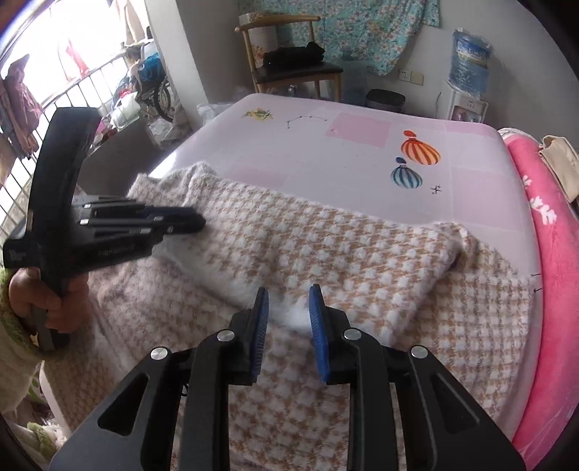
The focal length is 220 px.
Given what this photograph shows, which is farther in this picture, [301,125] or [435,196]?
[301,125]

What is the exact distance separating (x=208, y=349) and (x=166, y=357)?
0.016 metres

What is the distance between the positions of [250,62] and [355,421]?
1.297 metres

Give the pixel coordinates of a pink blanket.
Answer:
(550, 254)

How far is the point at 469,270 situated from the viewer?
0.398ft

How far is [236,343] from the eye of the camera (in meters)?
0.074

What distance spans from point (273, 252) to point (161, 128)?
1890 millimetres

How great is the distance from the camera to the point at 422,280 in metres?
0.127

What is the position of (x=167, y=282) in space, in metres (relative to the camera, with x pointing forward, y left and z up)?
(0.159, 0.095, -0.034)

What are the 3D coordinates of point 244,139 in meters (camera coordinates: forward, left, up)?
(0.329, 0.065, 0.160)

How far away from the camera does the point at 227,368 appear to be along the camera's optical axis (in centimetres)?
6.4

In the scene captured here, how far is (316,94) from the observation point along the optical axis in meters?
1.092

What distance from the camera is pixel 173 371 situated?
61mm

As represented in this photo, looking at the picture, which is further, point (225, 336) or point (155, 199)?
point (155, 199)

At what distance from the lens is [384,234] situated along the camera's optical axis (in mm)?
156

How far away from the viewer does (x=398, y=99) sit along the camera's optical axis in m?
0.943

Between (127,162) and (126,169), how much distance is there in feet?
0.148

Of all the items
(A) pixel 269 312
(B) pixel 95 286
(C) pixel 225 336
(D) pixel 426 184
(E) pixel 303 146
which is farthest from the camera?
(E) pixel 303 146
